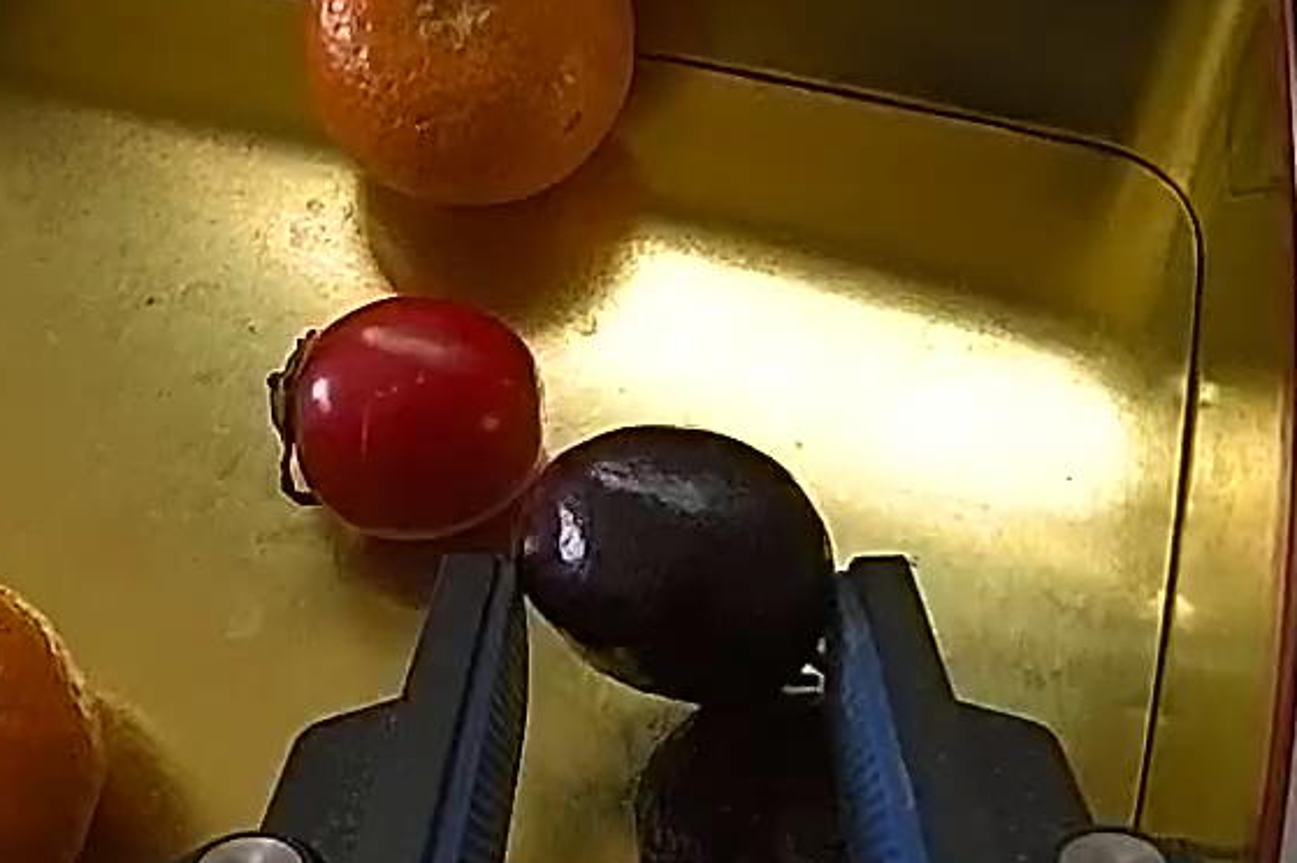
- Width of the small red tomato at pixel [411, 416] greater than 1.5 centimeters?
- Yes
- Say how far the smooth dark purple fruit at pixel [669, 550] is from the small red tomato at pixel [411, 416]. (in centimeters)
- Roughly 4.6 centimeters.
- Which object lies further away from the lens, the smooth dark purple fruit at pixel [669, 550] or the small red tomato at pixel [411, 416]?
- Farther: the small red tomato
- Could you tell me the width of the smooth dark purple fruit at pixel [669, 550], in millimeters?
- 26 millimeters or so.
